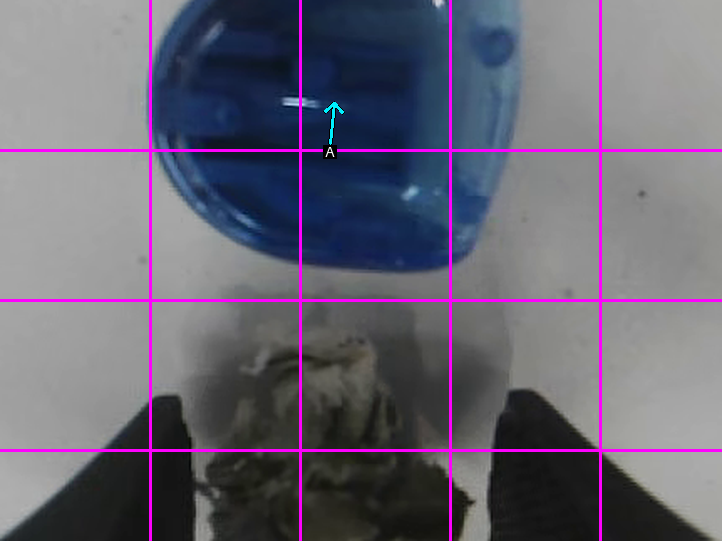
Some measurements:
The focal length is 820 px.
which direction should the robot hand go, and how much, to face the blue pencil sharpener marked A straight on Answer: left by 0.0 centimeters / up by 5.0 centimeters
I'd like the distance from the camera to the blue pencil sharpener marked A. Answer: 9.0 centimeters
